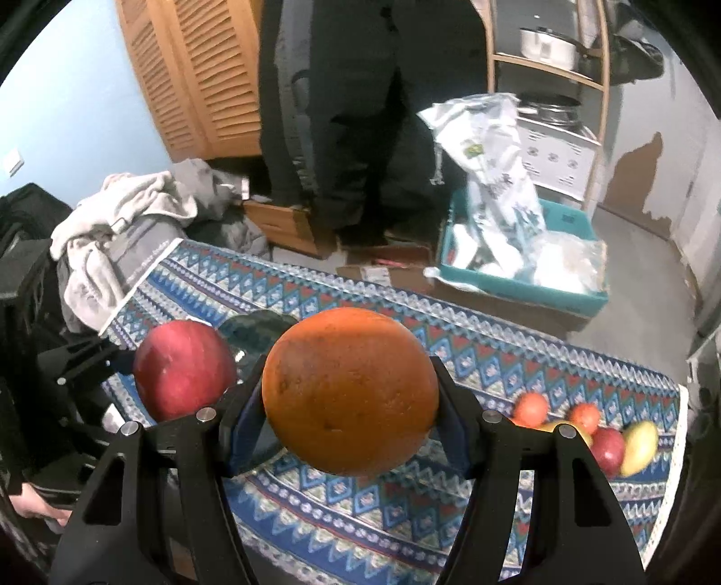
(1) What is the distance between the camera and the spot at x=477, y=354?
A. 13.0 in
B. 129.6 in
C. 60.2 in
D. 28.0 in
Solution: A
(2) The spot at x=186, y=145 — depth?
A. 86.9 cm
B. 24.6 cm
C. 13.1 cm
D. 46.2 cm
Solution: A
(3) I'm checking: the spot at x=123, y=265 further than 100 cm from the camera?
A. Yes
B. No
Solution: B
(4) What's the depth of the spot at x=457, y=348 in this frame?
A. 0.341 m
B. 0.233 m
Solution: A
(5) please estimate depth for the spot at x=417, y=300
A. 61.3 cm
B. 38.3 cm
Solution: B
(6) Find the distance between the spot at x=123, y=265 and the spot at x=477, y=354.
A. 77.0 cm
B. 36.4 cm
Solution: A
